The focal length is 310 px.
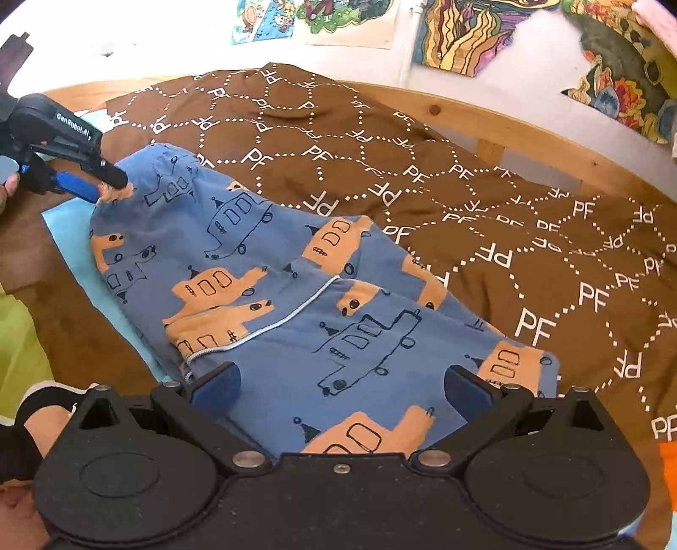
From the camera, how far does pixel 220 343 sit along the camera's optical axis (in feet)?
0.560

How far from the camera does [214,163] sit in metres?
0.330

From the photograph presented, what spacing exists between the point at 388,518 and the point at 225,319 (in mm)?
174

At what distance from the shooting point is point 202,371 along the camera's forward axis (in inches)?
5.89

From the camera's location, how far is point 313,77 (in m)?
0.457

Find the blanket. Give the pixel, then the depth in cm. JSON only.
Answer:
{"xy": [529, 237], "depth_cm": 27.7}

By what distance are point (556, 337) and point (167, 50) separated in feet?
4.438

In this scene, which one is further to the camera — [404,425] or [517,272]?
[517,272]

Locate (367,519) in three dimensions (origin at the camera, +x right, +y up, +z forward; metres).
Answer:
(0.004, -0.036, 0.041)

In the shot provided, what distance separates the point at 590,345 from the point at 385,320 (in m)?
0.172

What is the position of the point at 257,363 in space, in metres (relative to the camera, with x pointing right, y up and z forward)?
(-0.045, -0.038, 0.160)

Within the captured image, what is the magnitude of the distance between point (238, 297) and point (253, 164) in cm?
19.3

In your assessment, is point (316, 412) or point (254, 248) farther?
point (254, 248)

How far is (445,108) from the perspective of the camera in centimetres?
44.7

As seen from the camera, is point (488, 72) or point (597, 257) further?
point (488, 72)

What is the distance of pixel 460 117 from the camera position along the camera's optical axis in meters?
0.440

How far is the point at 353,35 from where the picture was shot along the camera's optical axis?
508mm

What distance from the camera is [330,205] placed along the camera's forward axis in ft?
1.110

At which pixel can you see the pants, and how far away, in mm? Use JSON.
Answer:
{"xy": [296, 288], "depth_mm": 235}
